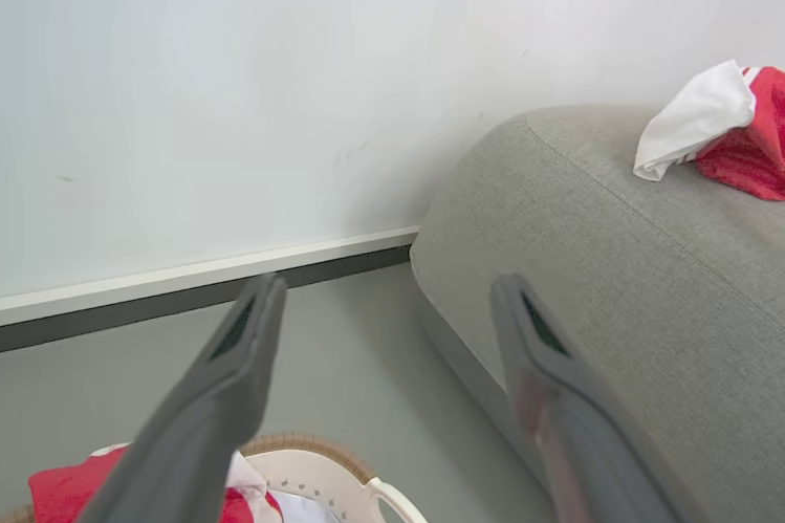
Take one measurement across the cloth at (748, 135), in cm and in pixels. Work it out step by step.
Real span: about 9.8 cm
Opposite edges: (740, 188), (760, 68)
Apparent span = sqrt((760 - 740)^2 + (188 - 68)^2) = 122 px
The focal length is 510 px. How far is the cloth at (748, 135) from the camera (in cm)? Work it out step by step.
Depth = focal length * real span / apparent span = 510 * 9.8 / 122 = 41.0 cm
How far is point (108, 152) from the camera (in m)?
0.44
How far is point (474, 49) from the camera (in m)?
0.60
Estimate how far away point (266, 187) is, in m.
0.56
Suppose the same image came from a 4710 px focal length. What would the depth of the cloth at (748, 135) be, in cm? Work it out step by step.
Depth = focal length * real span / apparent span = 4710 * 9.8 / 122 = 378.3 cm
